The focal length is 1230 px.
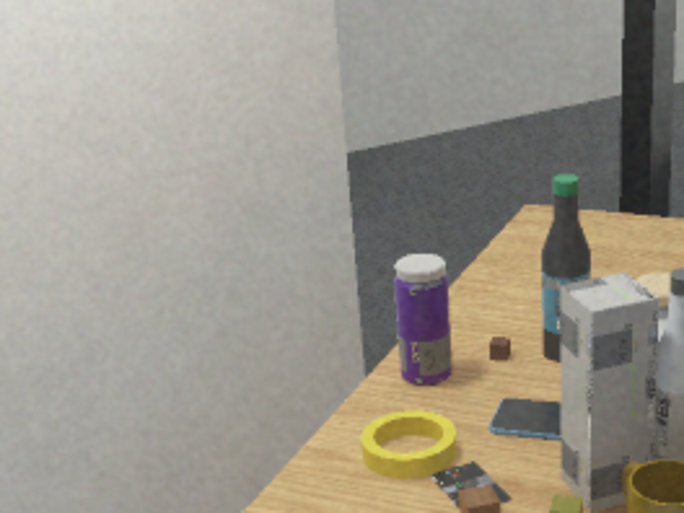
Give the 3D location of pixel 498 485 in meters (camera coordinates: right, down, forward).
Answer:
(0.162, 0.238, 1.257)

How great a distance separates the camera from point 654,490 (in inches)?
44.66

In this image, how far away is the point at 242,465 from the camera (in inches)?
76.02

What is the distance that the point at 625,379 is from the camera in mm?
1151

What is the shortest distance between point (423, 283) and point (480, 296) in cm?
29.7

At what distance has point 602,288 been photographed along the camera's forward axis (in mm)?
1157

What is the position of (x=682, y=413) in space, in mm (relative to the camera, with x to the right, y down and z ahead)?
(335, 155, 1178)

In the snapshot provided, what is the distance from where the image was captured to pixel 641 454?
1.189m

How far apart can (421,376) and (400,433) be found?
112mm

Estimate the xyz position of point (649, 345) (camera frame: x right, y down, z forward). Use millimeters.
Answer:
(292, 85, 1145)

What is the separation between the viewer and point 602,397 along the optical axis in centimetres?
115.0

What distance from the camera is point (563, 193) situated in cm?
142.6

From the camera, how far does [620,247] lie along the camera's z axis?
1.822 metres

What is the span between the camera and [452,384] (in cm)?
146.9
